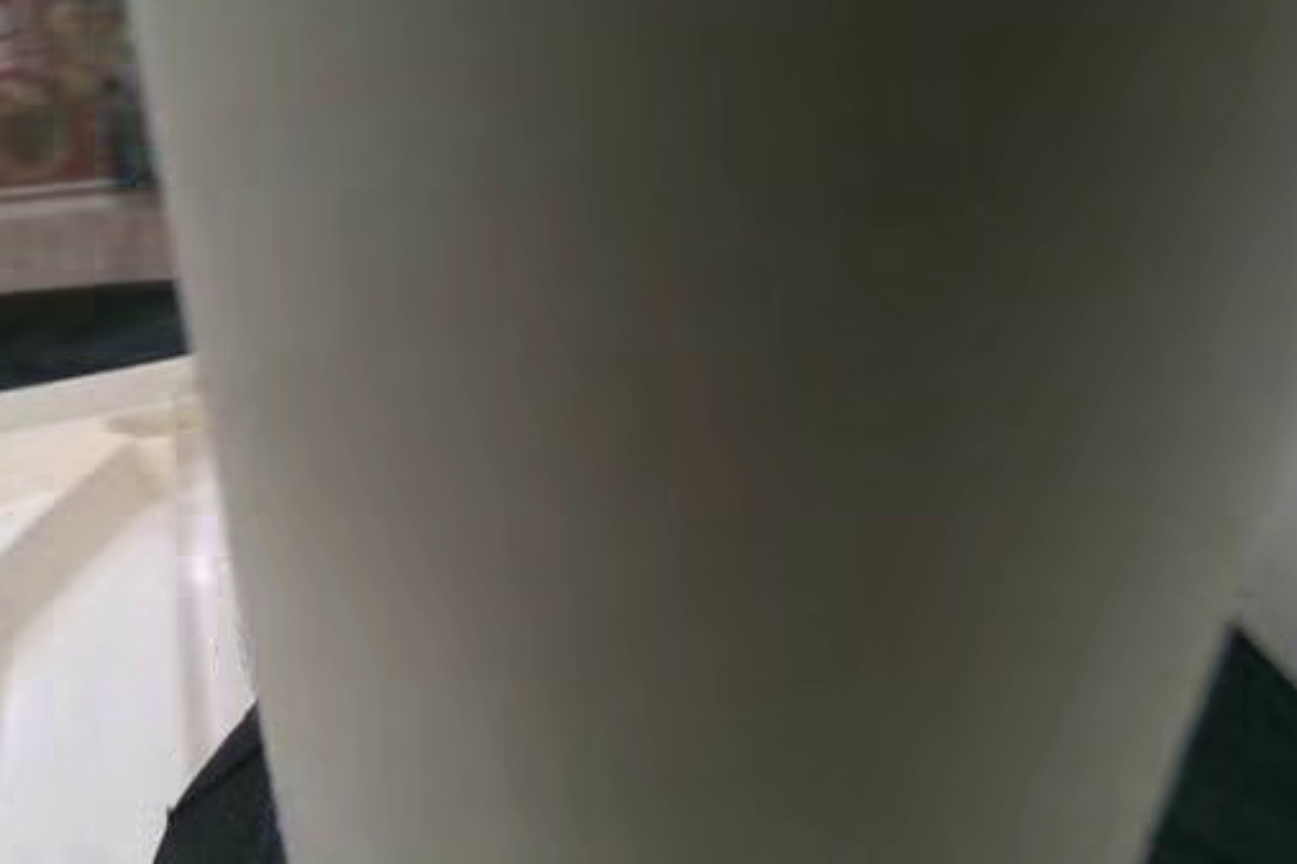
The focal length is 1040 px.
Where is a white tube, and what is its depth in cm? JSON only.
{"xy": [708, 475], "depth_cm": 4.4}
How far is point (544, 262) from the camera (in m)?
0.041
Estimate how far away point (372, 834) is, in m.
0.058
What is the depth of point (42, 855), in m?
0.275
